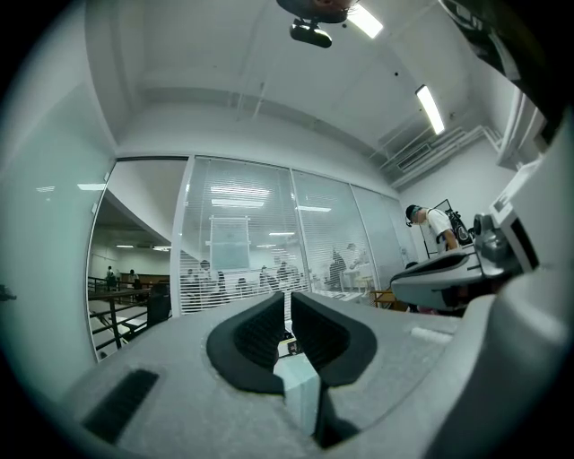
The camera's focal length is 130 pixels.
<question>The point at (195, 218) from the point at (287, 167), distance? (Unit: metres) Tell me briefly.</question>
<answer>Best guess: 1.12 m.</answer>
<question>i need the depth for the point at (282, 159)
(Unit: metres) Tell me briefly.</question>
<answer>About 1.56 m.</answer>
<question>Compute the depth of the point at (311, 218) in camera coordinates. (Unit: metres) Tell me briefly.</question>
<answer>About 1.44 m from the camera.</answer>
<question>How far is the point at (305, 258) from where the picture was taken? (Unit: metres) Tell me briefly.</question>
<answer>About 1.26 m.</answer>
